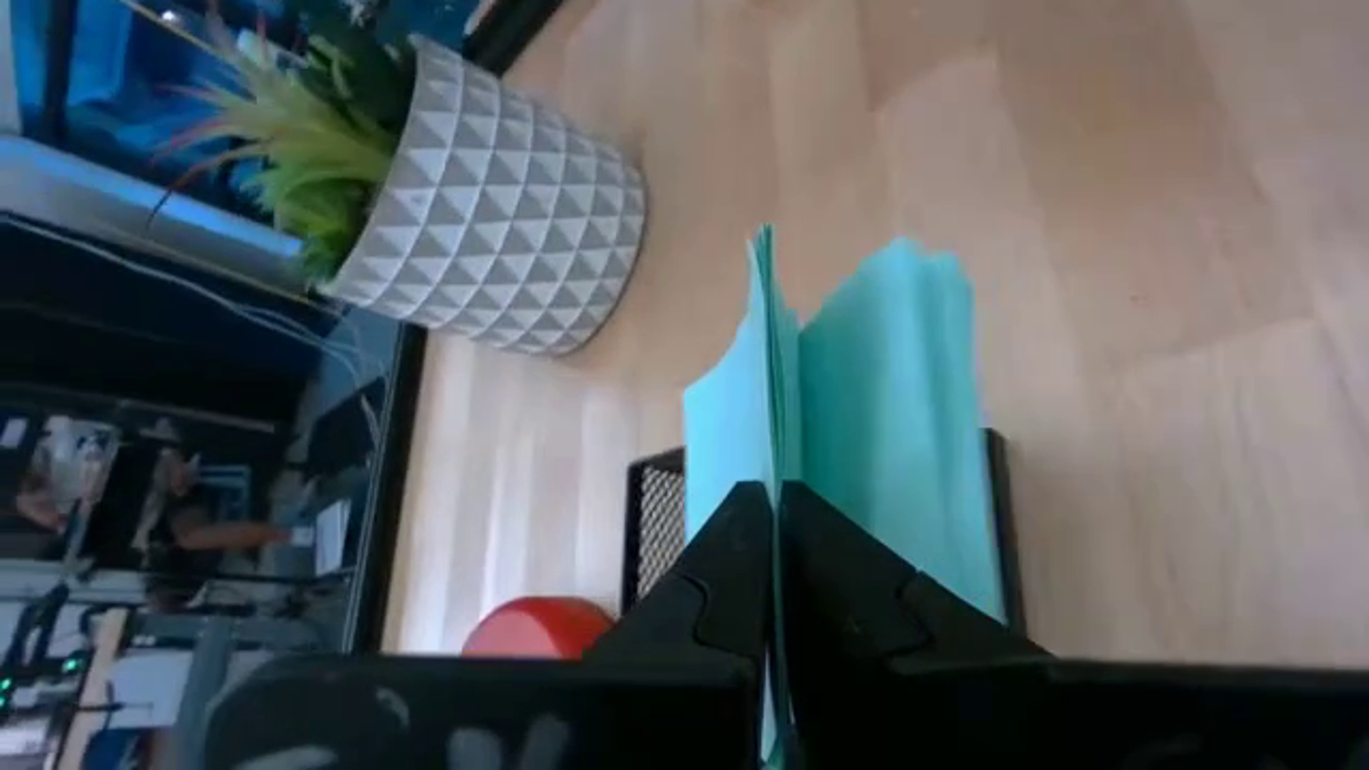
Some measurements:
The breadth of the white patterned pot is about 5 inches.
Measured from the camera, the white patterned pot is 12 inches away.
